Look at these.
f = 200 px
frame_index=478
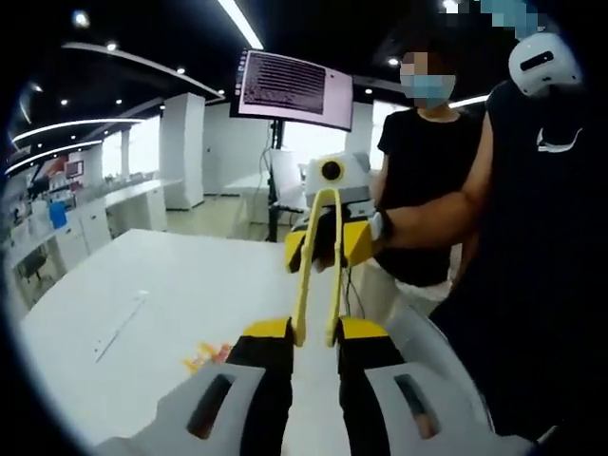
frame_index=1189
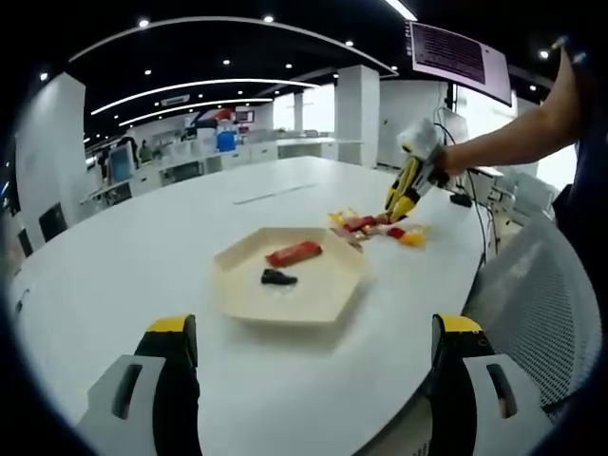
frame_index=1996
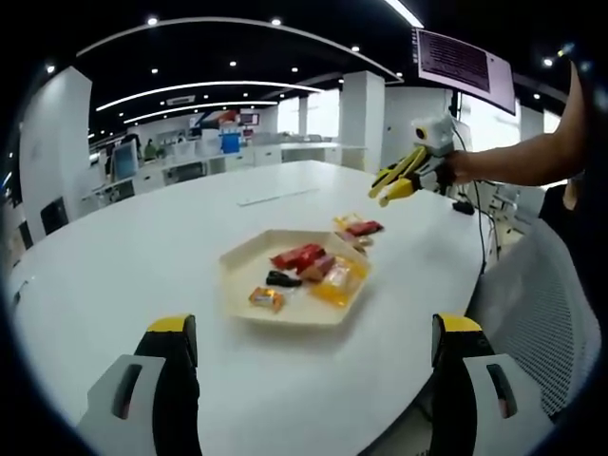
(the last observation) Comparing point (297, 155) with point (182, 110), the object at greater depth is point (182, 110).
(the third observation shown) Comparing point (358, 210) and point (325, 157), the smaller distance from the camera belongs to point (358, 210).
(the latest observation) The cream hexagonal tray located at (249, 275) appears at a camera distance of 285 mm.
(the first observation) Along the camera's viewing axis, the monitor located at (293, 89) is 724 mm out.
